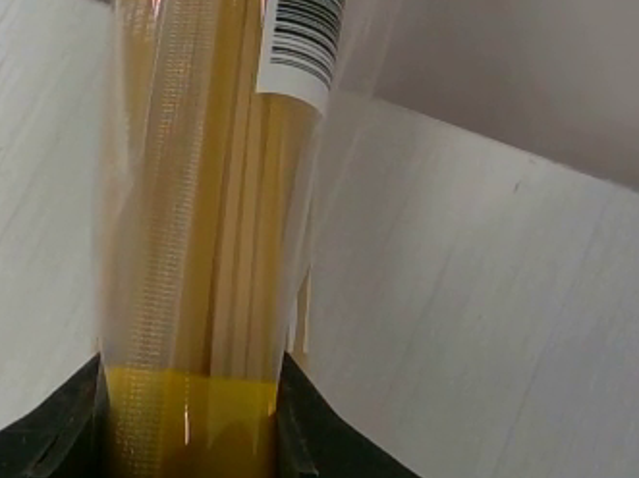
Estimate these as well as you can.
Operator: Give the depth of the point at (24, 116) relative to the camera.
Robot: 197 millimeters.
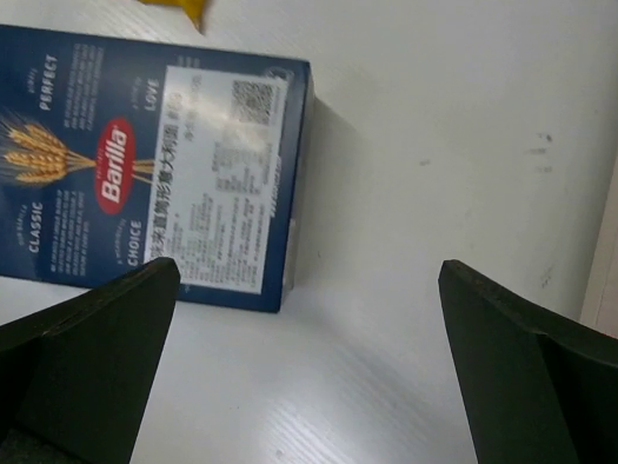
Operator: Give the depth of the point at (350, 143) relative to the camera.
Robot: 321 millimeters.
